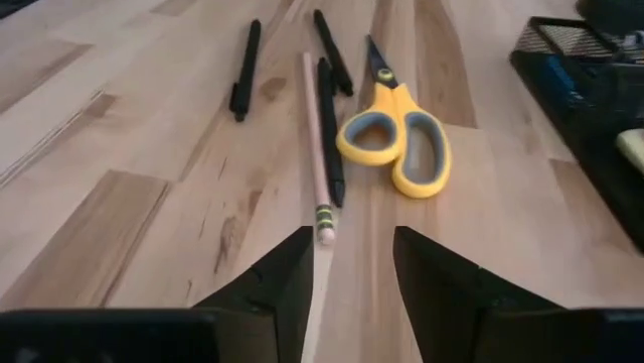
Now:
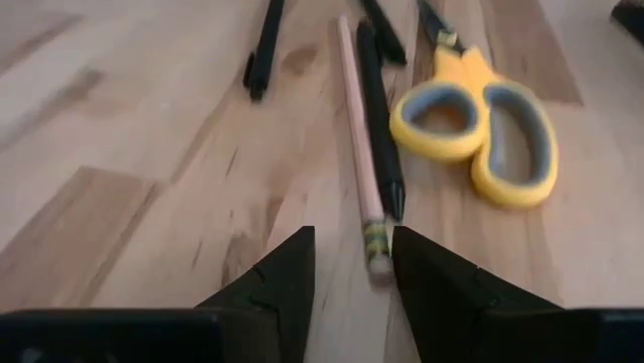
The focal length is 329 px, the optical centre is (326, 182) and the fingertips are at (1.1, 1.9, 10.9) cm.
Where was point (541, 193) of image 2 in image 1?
[436, 188]
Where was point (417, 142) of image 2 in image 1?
[353, 155]
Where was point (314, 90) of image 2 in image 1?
[283, 112]
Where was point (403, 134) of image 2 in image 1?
[344, 149]
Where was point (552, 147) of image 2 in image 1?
[447, 157]
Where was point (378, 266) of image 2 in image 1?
[324, 233]
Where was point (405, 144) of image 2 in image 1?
[345, 156]
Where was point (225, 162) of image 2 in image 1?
[218, 167]
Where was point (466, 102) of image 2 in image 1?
[391, 126]
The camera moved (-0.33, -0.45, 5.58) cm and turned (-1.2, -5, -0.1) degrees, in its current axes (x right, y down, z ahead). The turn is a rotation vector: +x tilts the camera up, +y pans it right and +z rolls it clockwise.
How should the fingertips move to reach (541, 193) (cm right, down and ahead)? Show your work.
Same point in image 1: (436, 188)
Lens distortion: small
Without the rotation = (436, 188) rotated by (1.2, 5, 0.1) degrees = (469, 181)
Shift in x = 469 − 541 = -72 px
Pixels from centre = 469 − 326 = 143 px
Depth = (focal length × move right − pixels from centre × move ahead) / shift = (329 × (-0.33) − 143 × 5.58) / (-72) = (-108.57 − 797.94) / (-72) = -906.51 / (-72) = 12.6 cm
Right of the camera = (x − centre x) × depth / focal length = (541 − 326) × 12.6 / 329 = 8.2 cm
Down from the camera = (y − centre y) × depth / focal length = (193 − 182) × 12.6 / 329 = 0.4 cm
From the fingertips = (right, down, depth) − fingertips = (8.2, 0.4, 12.6) − (1.1, 1.9, 10.9) = (7.1, -1.5, 1.7) cm
Is that point where the fingertips would close? no
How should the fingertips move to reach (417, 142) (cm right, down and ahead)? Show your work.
Same point in image 1: (353, 155)
Lens distortion: small
Without the rotation = (353, 155) rotated by (1.2, 5, 0.1) degrees = (382, 148)
Shift in x = 382 − 417 = -35 px
Pixels from centre = 382 − 326 = 56 px
Depth = (focal length × move right − pixels from centre × move ahead) / shift = (329 × (-0.33) − 56 × 5.58) / (-35) = (-108.57 − 312.48) / (-35) = -421.05 / (-35) = 12.0 cm
Right of the camera = (x − centre x) × depth / focal length = (417 − 326) × 12.0 / 329 = 3.3 cm
Down from the camera = (y − centre y) × depth / focal length = (142 − 182) × 12.0 / 329 = -1.5 cm
From the fingertips = (right, down, depth) − fingertips = (3.3, -1.5, 12.0) − (1.1, 1.9, 10.9) = (2.2, -3.4, 1.1) cm
Is that point where the fingertips would close? no
